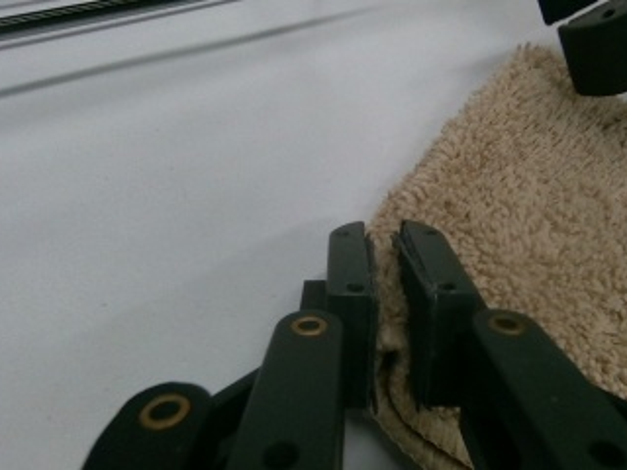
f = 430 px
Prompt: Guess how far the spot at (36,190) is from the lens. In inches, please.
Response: 4.7

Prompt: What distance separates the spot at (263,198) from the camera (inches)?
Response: 4.9

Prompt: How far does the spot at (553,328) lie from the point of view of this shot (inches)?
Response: 3.6

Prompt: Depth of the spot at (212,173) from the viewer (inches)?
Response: 5.0

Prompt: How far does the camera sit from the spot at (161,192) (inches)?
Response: 4.8

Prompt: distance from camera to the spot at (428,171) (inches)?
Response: 4.5

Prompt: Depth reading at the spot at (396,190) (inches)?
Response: 4.5

